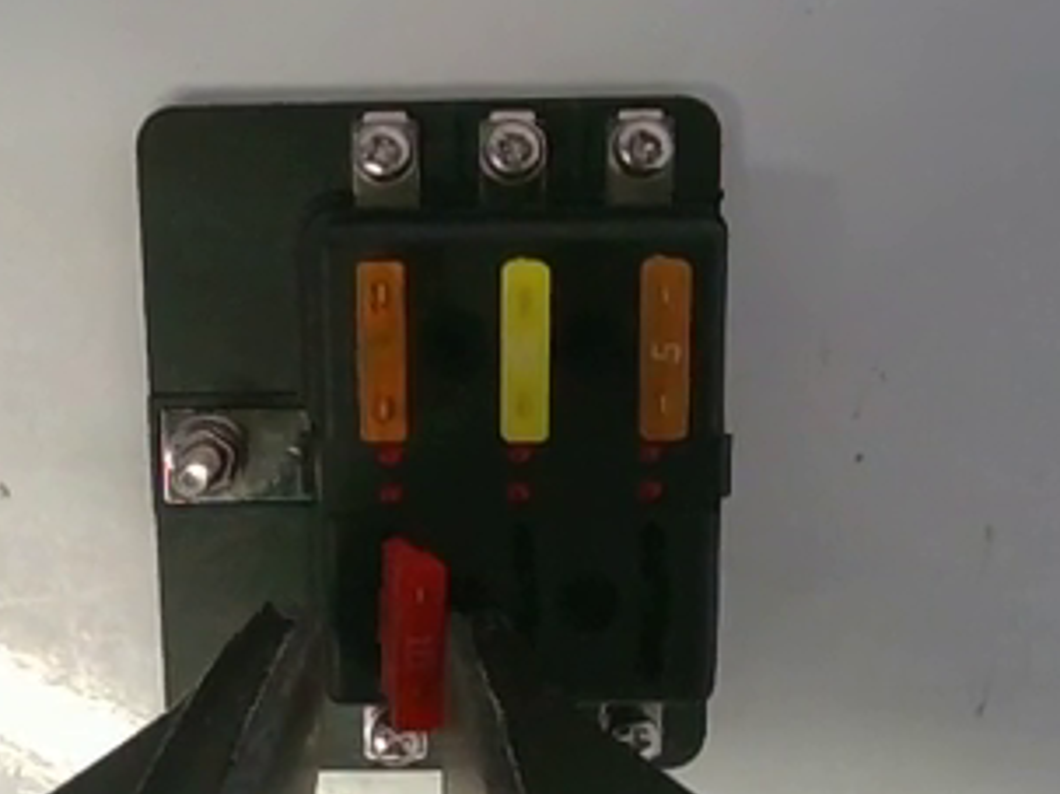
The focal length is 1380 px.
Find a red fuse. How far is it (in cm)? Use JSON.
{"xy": [414, 582], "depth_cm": 14.9}
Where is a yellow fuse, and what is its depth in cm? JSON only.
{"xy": [523, 410], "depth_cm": 15.0}
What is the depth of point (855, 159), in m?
0.168
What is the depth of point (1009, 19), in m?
0.163
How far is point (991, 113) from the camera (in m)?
0.166
